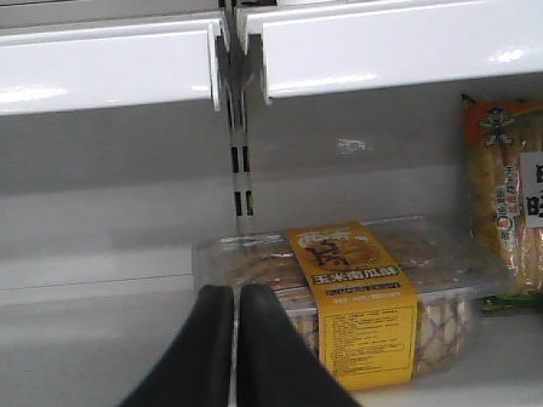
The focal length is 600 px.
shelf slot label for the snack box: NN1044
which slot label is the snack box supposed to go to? the snack box should go to slot NN1044.
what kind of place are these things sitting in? on a white metal shelf
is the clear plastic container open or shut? shut
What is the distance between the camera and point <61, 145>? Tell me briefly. Point <61, 145> has a depth from the camera of 23.4 inches.
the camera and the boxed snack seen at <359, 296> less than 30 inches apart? Yes.
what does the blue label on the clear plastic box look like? the label on the clear box isn't blue, it's yellow-orange with a darker brownish top part.
